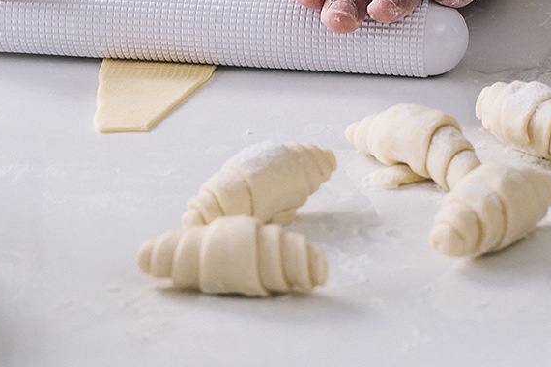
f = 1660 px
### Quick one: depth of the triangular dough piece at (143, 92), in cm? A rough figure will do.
79

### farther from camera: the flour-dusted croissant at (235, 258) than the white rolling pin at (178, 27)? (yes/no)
no

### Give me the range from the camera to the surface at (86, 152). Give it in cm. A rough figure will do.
74

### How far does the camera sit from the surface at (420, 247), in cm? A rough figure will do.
66

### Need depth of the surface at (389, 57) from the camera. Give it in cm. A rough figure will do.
80

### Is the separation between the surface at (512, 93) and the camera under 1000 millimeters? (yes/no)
yes

